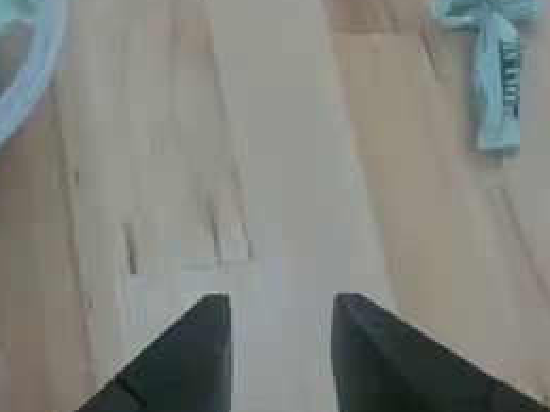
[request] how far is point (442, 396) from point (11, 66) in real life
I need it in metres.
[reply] Roughly 0.133 m.
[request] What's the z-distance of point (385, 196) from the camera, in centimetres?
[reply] 23.7 cm from the camera.
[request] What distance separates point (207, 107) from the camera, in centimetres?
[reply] It's 22.7 cm away.
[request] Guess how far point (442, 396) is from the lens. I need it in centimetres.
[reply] It's roughly 7.3 cm from the lens.
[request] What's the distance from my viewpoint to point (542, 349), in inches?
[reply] It's roughly 9.3 in from the lens.
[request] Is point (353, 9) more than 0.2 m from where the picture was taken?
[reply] yes
